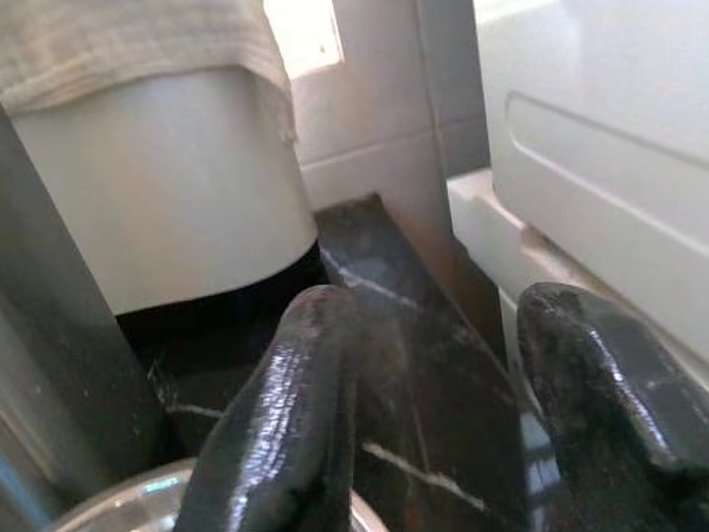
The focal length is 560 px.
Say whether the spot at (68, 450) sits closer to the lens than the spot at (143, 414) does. yes
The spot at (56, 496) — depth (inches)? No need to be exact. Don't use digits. nine inches
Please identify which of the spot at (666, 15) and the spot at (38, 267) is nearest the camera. the spot at (666, 15)
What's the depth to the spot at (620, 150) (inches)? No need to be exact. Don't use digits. nine inches
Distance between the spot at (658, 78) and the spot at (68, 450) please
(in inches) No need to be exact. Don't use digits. eleven inches
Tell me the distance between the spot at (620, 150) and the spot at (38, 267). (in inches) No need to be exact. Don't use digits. ten inches
